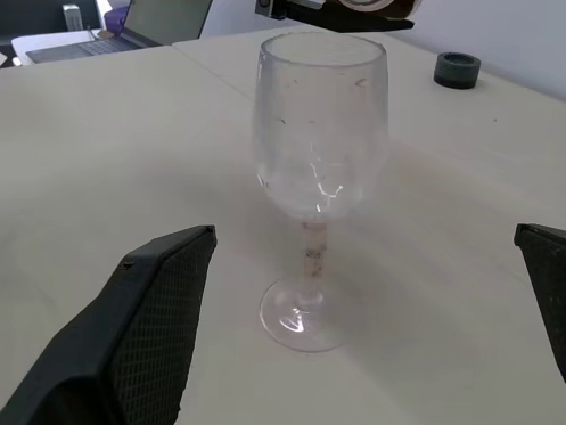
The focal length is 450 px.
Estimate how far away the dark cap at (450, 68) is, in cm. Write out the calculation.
Physical span ≈ 6.3 cm
Endpoints: (435, 65), (477, 76)
Span in pixels = √((477 − 435)² + (76 − 65)²) = 43 px
Distance from the camera = focal length × physical span / span in pixels = 450 × 6.3 / 43 = 65.9 cm
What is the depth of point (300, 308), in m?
0.32
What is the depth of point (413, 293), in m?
0.34
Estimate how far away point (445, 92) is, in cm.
66.4
